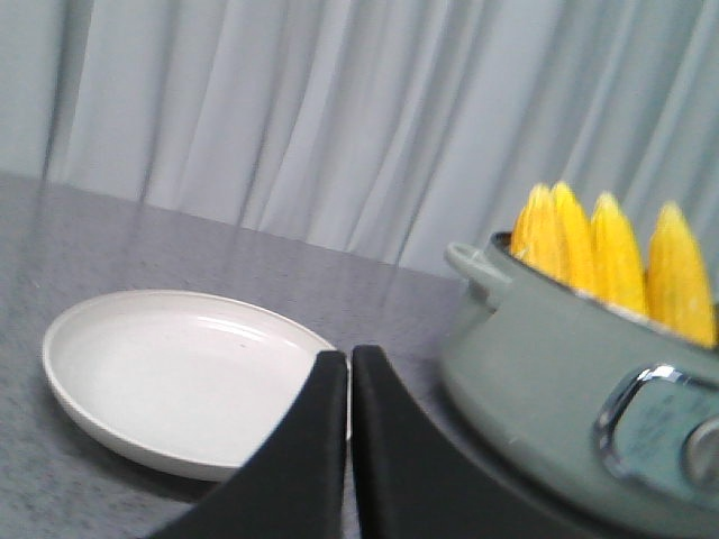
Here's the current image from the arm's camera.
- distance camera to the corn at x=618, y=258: 0.50 metres
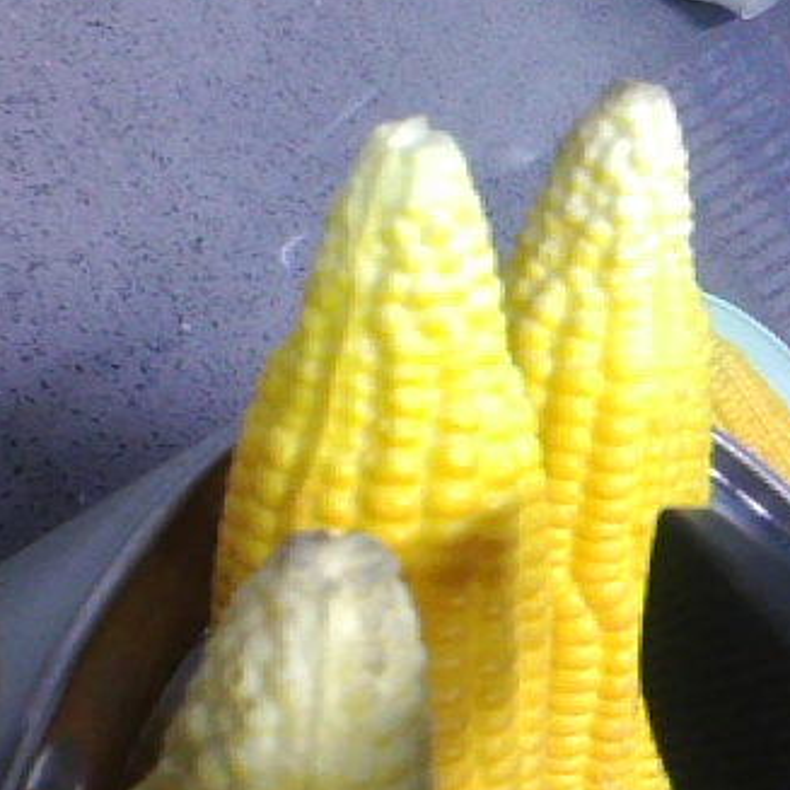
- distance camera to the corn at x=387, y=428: 0.14 metres
